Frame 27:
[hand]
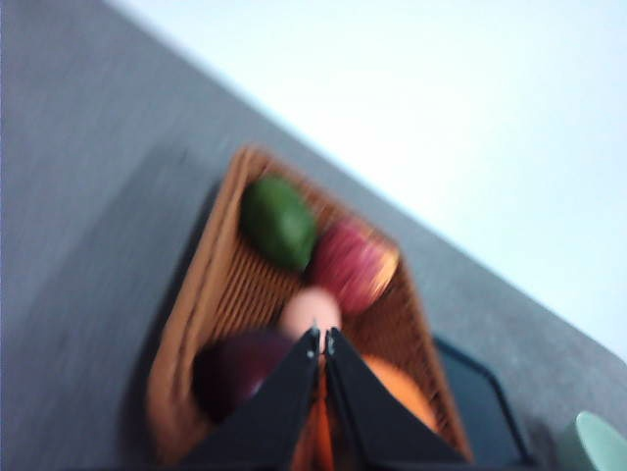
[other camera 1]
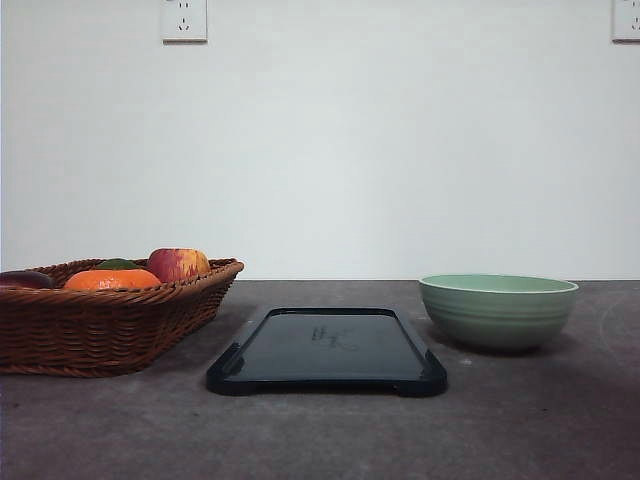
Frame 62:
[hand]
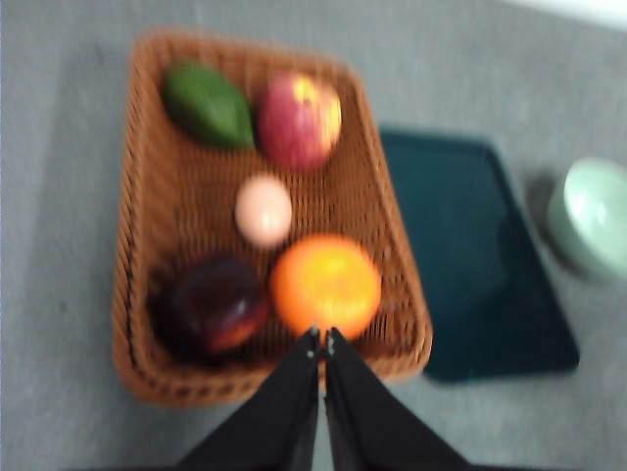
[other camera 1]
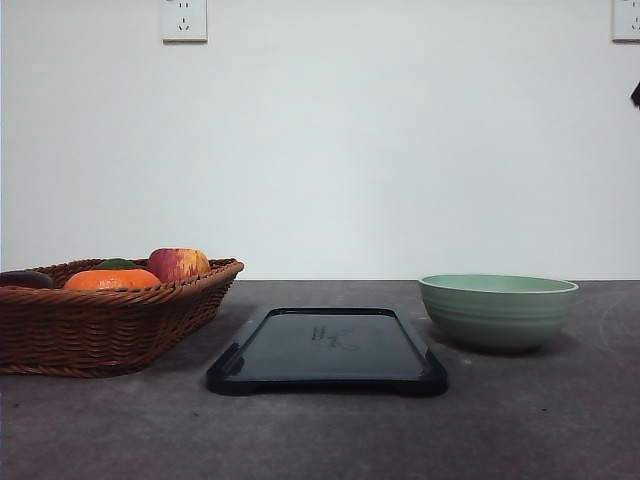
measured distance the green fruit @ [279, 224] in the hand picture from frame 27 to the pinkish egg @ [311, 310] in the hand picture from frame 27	8cm
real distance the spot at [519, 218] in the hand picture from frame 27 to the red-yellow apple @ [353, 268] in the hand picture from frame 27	58cm
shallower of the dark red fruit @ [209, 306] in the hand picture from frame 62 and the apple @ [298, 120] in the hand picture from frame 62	the dark red fruit
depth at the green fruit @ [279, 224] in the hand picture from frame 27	36cm
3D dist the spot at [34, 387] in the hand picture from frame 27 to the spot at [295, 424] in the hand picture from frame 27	18cm
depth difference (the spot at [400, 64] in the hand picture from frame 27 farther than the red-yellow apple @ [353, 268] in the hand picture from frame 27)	32cm
